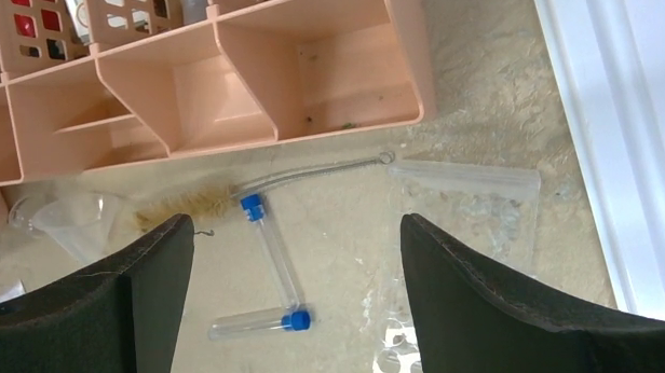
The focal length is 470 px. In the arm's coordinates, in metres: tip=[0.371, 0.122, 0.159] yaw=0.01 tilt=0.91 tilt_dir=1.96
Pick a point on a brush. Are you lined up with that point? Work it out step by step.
Brush: pixel (205, 203)
Where the gripper would land if lowered straight down: (405, 184)
Gap right in the image ≈ -0.146 m
Gap up in the image ≈ -0.019 m
Image right, in the arm's axes = (cos(yaw), sin(yaw)) = (cos(0.01), sin(0.01)) = (1.000, 0.010)
Image up, in the arm's axes = (-sin(yaw), cos(yaw)) = (-0.010, 1.000)
Move = gap right × image right + gap up × image up = -0.146 × (1.000, 0.010) + (-0.019) × (-0.010, 1.000) = (-0.146, -0.020) m
New position = tip + move = (0.371, 0.122) + (-0.146, -0.020) = (0.225, 0.102) m
Length of the move = √((-0.146)² + (-0.020)²) = 0.147 m
Lined up (within 0.02 m)? 0.147 ≥ 0.02, so no
